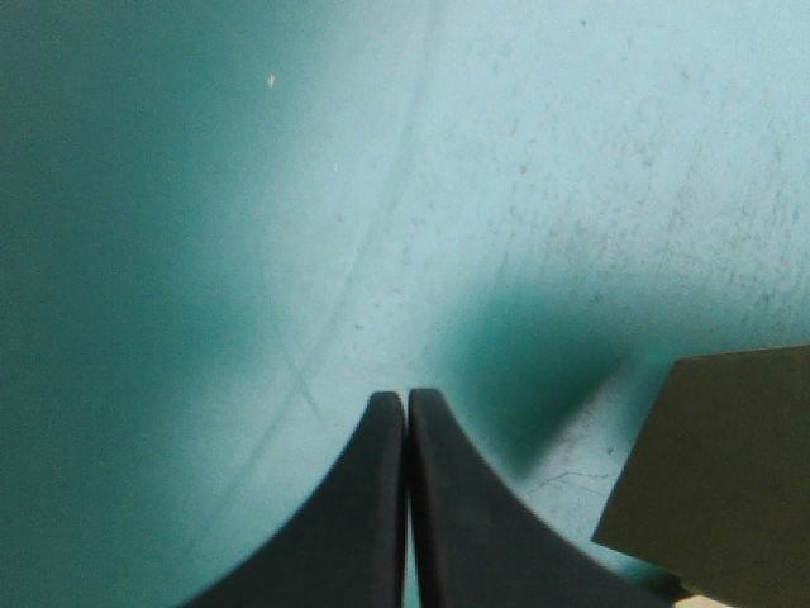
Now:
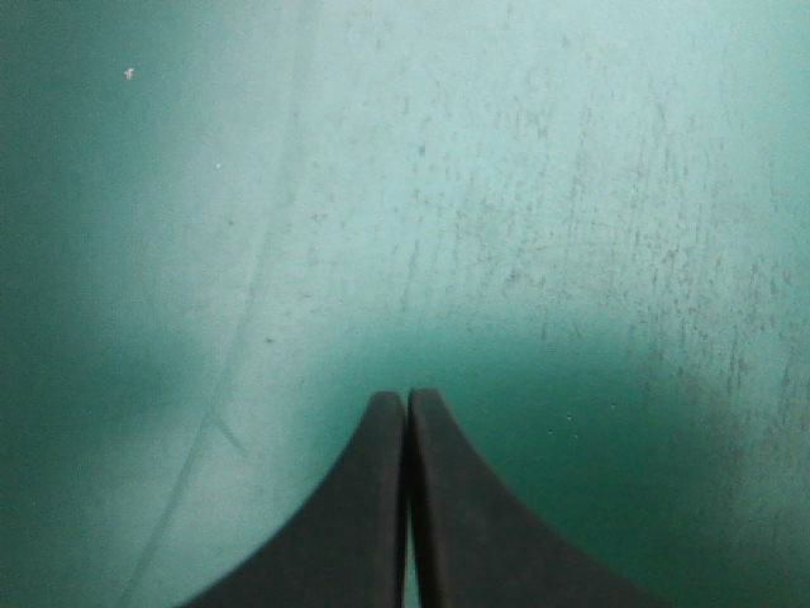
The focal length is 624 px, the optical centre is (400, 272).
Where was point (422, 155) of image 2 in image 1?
[523, 174]
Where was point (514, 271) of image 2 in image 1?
[598, 294]
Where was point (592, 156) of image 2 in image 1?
[697, 191]
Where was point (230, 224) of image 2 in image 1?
[338, 219]
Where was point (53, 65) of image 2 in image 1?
[210, 66]
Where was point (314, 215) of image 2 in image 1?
[413, 219]
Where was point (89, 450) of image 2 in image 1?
[197, 397]
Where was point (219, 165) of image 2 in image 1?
[336, 165]
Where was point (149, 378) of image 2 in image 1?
[253, 344]
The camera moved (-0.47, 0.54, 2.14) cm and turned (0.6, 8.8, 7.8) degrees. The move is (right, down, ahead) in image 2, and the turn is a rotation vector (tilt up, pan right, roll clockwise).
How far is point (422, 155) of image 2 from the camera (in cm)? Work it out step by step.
Same point in image 1: (523, 174)
Lens distortion: small
With the camera's turn undone = (523, 174) rotated by (-0.6, -8.8, -7.8) degrees = (412, 173)
Disparity in y = 173 - 155 = 18 px
Pixels from centre = 173 - 272 = -99 px
Depth = (focal length * move down - pixels from centre * move ahead) / disparity = (624 * 0.54 - (-99) * 2.14) / 18 = (336.96 - (-211.86)) / 18 = 548.82 / 18 = 30.5 cm
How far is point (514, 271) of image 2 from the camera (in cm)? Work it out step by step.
Same point in image 1: (598, 294)
Lens distortion: small
With the camera's turn undone = (598, 294) rotated by (-0.6, -8.8, -7.8) degrees = (498, 280)
Disparity in x = 498 - 514 = -16 px
Pixels from centre = 498 - 400 = 98 px
Depth = (focal length * move right - pixels from centre * move ahead) / disparity = (624 * (-0.47) - 98 * 2.14) / (-16) = (-293.28 - 209.72) / (-16) = -503 / (-16) = 31.4 cm
